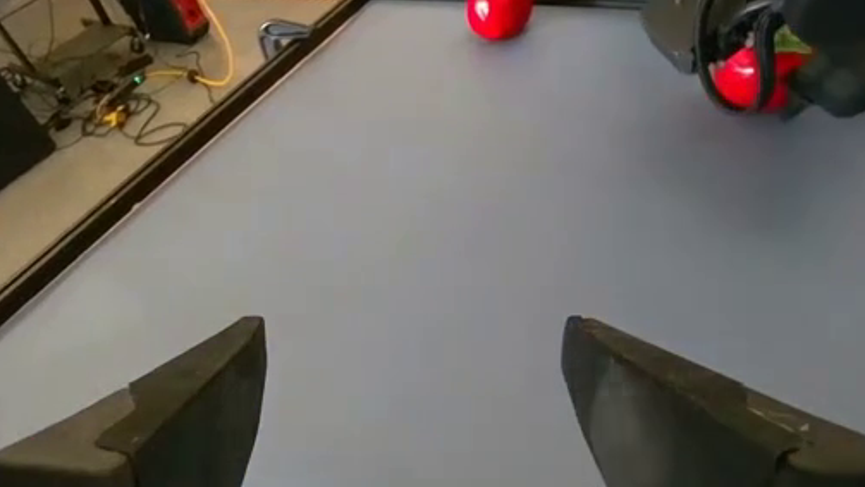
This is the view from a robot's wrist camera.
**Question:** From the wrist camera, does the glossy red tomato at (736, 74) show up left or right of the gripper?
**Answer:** right

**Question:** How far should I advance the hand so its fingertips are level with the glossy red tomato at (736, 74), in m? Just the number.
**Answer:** 0.302

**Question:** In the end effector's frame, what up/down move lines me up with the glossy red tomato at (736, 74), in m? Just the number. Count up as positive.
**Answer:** 0.035

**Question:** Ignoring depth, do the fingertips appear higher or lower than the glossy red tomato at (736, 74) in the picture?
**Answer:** lower

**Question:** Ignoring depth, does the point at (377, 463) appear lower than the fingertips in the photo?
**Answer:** yes

